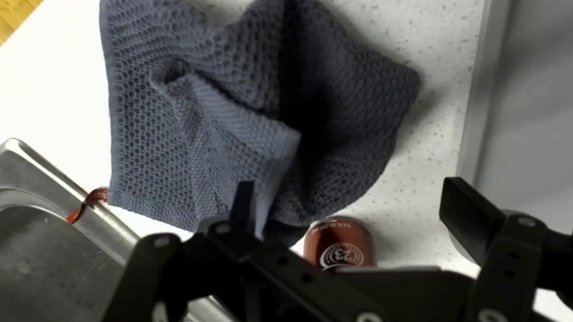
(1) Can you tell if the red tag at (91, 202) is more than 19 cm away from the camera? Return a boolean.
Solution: True
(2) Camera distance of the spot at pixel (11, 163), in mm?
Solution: It's roughly 272 mm from the lens.
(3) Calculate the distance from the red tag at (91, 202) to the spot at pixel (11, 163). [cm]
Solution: I'd say 6.5 cm.
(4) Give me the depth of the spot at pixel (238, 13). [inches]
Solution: Its depth is about 7.8 in.
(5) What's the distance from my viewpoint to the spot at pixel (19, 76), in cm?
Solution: The spot at pixel (19, 76) sits about 23.3 cm away.
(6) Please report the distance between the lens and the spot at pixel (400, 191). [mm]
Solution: The camera is 258 mm from the spot at pixel (400, 191).
